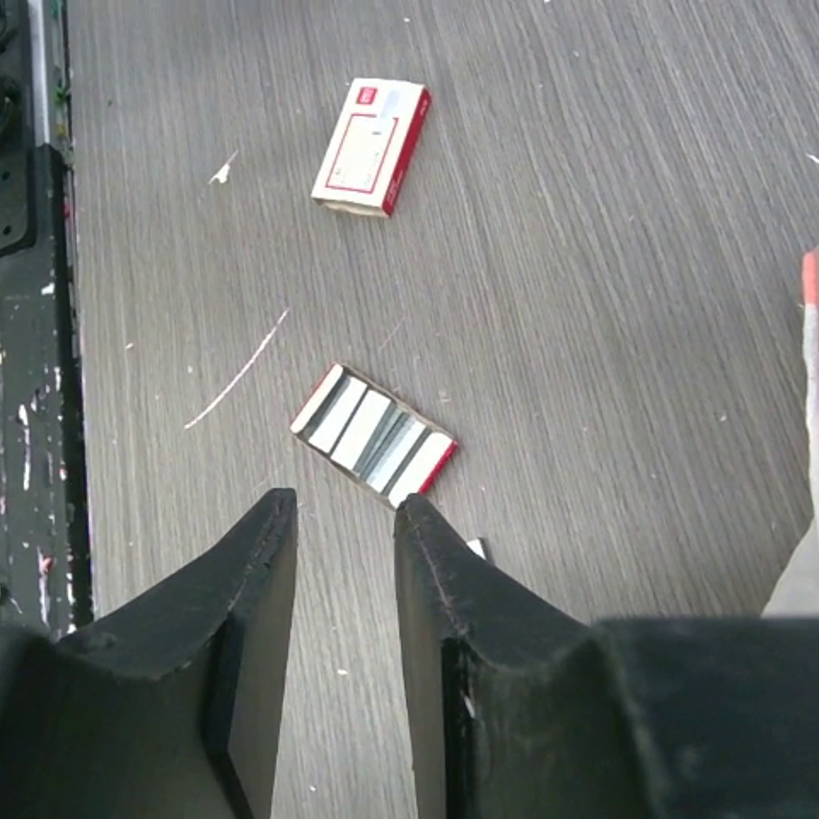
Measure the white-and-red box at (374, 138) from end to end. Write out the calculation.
Real span ≈ 7.2 cm
Edges: (348, 213), (395, 81)
Span in the image = √((395 - 348)² + (213 - 81)²) = 140 px
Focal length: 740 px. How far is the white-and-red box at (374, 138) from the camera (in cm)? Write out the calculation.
Distance from the camera = focal length × real span / span in the image = 740 × 7.2 / 140 = 38.1 cm
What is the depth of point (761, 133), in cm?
31.1
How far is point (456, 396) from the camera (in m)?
0.331
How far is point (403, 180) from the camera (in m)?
0.366
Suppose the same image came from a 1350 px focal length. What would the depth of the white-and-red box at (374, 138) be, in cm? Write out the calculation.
Distance from the camera = focal length × real span / span in the image = 1350 × 7.2 / 140 = 69.4 cm
